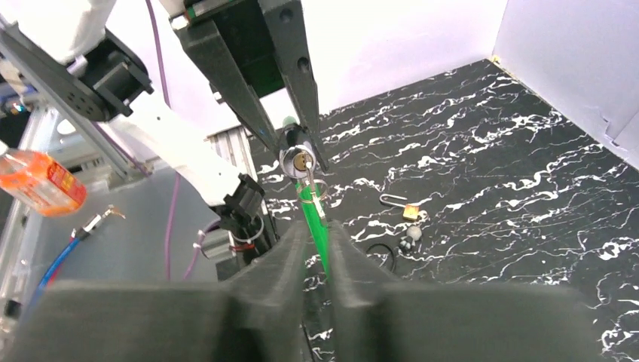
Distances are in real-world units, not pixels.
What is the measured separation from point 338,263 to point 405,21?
82.5 centimetres

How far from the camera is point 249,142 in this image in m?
0.821

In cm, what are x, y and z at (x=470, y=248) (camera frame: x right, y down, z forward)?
(26.8, 11.4, 57.9)

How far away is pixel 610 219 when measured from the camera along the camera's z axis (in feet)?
1.892

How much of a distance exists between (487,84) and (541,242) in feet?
1.482

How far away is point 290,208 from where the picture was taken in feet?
2.241

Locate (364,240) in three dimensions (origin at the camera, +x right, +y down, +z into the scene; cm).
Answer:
(8.3, 10.5, 61.5)

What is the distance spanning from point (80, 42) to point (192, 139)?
176mm

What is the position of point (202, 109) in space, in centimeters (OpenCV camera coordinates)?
(-28.5, -18.1, 79.0)

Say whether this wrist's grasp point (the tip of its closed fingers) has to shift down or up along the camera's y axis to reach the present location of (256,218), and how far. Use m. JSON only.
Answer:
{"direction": "down", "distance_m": 0.044}

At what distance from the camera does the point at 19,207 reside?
0.785 meters

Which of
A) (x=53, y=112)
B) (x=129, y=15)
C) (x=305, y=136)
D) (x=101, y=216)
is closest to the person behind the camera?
(x=305, y=136)

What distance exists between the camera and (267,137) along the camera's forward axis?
0.224 meters

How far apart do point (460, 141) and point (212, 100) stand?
0.584m

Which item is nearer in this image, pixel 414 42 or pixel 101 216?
pixel 101 216

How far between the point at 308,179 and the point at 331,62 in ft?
2.201

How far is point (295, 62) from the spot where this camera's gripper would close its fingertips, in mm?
109

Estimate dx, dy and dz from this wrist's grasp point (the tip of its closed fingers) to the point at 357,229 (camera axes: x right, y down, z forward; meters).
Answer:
(0.074, 0.068, 0.479)

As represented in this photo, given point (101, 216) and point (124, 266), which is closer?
point (124, 266)

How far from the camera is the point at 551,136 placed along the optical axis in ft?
2.332

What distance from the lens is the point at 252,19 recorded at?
18.9 centimetres

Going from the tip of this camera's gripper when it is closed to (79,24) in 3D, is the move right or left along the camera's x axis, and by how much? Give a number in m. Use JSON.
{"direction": "left", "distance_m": 0.239}

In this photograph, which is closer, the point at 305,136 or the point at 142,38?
the point at 305,136

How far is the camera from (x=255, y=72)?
23.1 cm

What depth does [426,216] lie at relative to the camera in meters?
0.628

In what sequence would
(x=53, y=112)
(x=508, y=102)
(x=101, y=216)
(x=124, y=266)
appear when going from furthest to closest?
(x=53, y=112)
(x=508, y=102)
(x=101, y=216)
(x=124, y=266)

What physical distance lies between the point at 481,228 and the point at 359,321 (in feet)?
2.060
